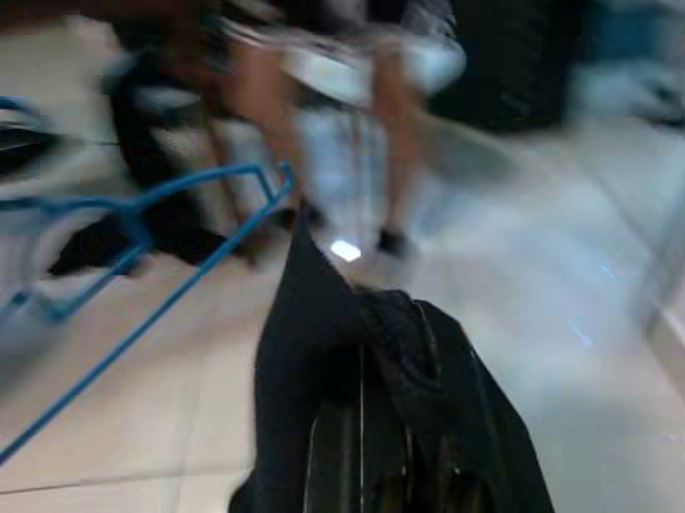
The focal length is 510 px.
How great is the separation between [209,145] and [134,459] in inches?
24.72

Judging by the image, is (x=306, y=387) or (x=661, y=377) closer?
(x=306, y=387)

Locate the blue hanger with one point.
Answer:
[122,294]

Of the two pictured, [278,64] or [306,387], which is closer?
[306,387]

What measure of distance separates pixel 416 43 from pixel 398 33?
4.2cm

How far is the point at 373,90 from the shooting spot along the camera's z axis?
1015mm

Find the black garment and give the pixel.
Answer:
(323, 369)

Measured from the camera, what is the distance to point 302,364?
82mm

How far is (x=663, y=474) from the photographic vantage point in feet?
2.62

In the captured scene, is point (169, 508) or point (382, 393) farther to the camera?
point (169, 508)

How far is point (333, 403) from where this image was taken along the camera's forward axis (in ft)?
0.25

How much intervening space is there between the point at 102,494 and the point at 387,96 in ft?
2.90

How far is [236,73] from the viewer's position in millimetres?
1009

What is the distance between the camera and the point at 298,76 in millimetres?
1031

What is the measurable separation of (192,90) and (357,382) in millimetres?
1041

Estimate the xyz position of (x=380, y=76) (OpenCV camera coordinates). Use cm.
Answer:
(7.4, -35.2, 98.8)

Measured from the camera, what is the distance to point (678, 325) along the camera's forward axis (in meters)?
0.88

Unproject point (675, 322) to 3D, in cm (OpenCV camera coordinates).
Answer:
(59.2, 11.7, 87.9)

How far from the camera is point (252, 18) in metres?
0.93
